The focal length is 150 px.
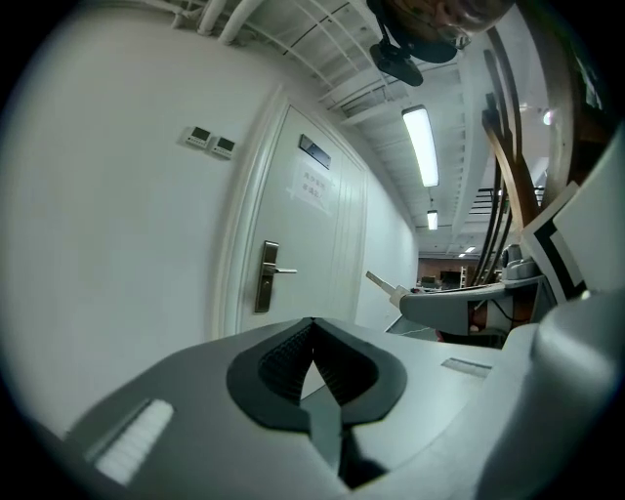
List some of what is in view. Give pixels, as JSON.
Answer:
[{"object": "slim silver key", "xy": [380, 282]}]

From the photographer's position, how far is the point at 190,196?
1.363 feet

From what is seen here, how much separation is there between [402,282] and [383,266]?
129.0 centimetres

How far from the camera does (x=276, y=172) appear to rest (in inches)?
26.30

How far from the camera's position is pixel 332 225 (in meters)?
0.970

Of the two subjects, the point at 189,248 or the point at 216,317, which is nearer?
the point at 189,248

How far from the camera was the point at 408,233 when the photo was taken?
2843 millimetres

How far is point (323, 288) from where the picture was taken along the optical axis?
920mm

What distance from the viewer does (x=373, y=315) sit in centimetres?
158.0

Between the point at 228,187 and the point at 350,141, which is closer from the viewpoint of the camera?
the point at 228,187

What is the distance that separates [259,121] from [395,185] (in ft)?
7.679

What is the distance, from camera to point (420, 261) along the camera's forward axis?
12.180 ft

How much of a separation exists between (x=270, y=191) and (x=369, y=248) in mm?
1108

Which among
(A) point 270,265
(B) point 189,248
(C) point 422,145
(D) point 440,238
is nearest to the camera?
(B) point 189,248

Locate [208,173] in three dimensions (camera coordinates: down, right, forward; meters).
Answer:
(-0.271, -0.386, 0.450)

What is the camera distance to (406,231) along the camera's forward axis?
2697 millimetres

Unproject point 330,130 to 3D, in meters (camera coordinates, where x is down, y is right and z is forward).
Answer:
(-0.864, 0.136, 0.931)

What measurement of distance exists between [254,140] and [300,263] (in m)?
0.645
